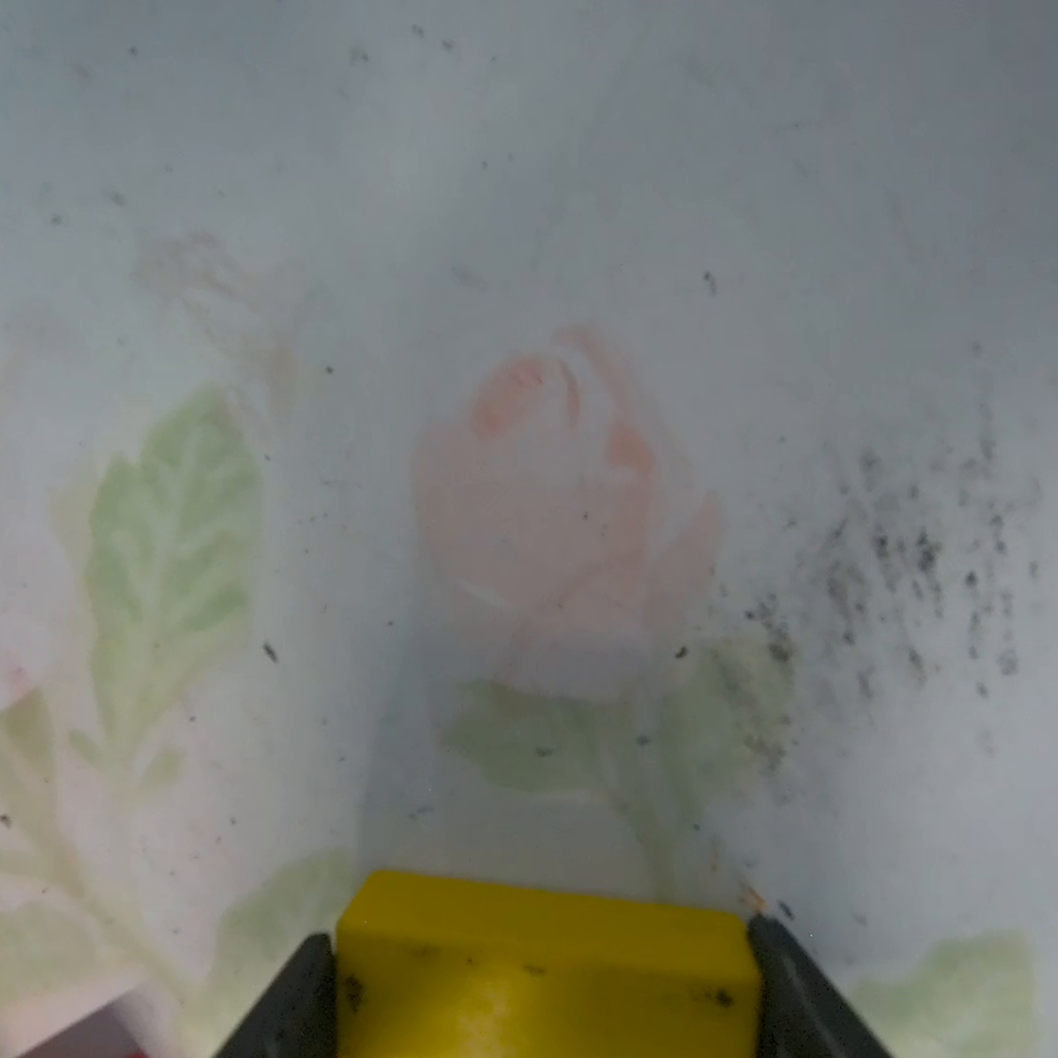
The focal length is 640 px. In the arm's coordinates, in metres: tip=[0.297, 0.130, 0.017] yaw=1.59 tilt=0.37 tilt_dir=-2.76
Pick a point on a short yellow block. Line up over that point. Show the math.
Short yellow block: at (544, 985)
Where the gripper would land: (524, 947)
Offset right in the picture: about 0.004 m
Offset up in the picture: about 0.004 m
Picture right, in the arm's axes = (cos(yaw), sin(yaw)) = (cos(1.59), sin(1.59)) = (-0.019, 1.000)
Picture up, in the arm's axes = (-sin(yaw), cos(yaw)) = (-1.000, -0.019)
Move = offset right * picture right + offset up * picture up = 0.004 * (-0.019, 1.000) + 0.004 * (-1.000, -0.019) = (-0.004, 0.004) m
New position = tip + move = (0.297, 0.130) + (-0.004, 0.004) = (0.293, 0.134) m
Length of the move = sqrt((-0.004)^2 + 0.004^2) = 0.006 m
Already lined up (within 0.02 m)? 0.006 < 0.02, so yes
